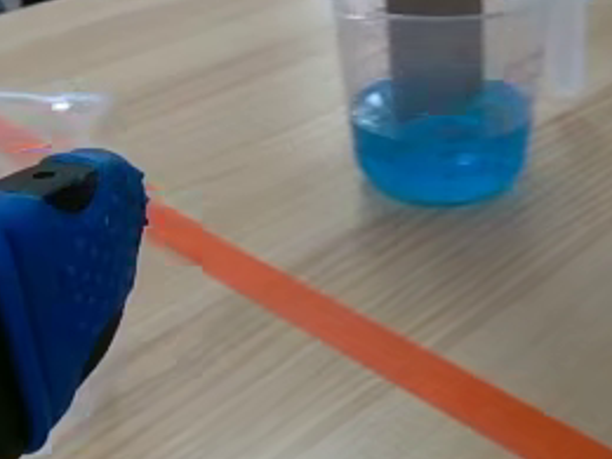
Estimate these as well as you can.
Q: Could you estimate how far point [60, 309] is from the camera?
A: From where the picture was taken, point [60, 309] is about 106mm away.
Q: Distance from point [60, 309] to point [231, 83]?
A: The estimated distance from point [60, 309] to point [231, 83] is 430mm.
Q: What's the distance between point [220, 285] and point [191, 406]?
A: Straight-line distance, point [220, 285] to point [191, 406]: 67mm.
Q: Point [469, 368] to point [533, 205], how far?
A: Between point [469, 368] and point [533, 205], the distance is 112mm.
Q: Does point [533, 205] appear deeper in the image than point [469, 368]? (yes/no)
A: yes
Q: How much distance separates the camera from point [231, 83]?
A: Seen from the camera, point [231, 83] lies at a depth of 526mm.
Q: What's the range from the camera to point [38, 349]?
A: The z-distance from the camera to point [38, 349] is 103mm.
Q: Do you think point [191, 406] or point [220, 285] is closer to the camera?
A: In this photo, of point [191, 406] and point [220, 285], the one closer to the camera is point [191, 406].
